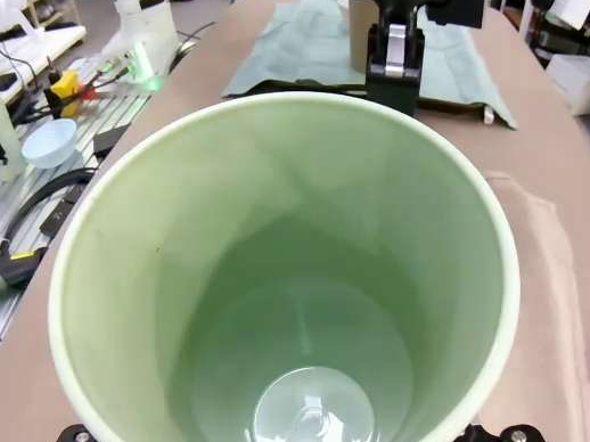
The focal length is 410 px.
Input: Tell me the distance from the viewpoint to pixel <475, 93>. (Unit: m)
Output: 0.461 m
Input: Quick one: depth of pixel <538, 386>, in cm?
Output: 23.7 cm
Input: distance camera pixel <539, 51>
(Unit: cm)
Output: 239.6 cm
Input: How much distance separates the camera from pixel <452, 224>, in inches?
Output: 3.9 in
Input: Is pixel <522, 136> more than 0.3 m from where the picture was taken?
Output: Yes
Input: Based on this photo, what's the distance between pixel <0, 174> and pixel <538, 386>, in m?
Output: 0.862 m
